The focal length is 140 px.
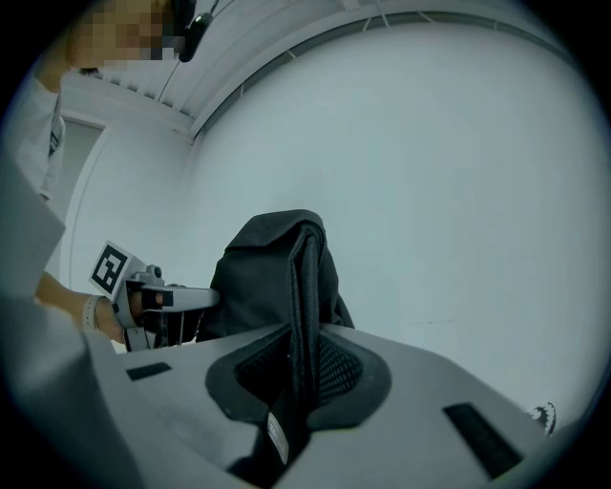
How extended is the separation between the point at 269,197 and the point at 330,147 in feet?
0.867

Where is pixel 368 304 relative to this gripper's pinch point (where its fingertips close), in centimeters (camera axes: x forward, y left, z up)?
(19.2, -14.8, -7.5)

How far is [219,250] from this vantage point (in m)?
0.630

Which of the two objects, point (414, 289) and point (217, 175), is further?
point (217, 175)

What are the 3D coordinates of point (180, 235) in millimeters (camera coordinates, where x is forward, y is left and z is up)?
(931, 983, 95)

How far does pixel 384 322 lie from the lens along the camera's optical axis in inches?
10.80

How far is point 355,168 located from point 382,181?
82mm

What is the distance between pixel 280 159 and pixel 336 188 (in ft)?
0.929

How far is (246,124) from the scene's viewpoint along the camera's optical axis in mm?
702

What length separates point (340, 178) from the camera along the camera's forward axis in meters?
0.363

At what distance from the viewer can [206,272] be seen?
671mm

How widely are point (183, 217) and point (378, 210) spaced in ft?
4.387

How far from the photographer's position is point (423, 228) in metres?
0.253

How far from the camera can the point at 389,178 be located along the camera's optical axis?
296 millimetres

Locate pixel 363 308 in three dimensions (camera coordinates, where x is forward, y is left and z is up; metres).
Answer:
(0.303, -0.132, -0.141)

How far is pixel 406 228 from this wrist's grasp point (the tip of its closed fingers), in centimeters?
29.3

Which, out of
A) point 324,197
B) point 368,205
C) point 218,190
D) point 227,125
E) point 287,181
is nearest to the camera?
point 368,205

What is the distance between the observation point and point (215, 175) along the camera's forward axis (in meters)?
0.786

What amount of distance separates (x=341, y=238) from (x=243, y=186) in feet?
1.658

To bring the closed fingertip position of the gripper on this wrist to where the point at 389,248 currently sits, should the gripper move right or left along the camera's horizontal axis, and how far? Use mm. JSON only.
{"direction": "right", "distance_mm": 190}

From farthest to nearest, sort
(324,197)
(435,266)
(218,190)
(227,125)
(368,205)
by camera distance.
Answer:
(227,125) > (218,190) > (324,197) > (368,205) > (435,266)

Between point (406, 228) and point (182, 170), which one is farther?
point (182, 170)

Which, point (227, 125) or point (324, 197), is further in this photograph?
point (227, 125)

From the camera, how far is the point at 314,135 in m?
0.424

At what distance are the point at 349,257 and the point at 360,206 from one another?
0.125 metres

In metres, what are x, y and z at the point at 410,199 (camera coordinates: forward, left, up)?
(0.270, -0.234, 0.107)

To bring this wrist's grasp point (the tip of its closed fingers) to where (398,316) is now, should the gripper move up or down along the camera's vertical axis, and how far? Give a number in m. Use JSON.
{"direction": "down", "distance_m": 0.095}
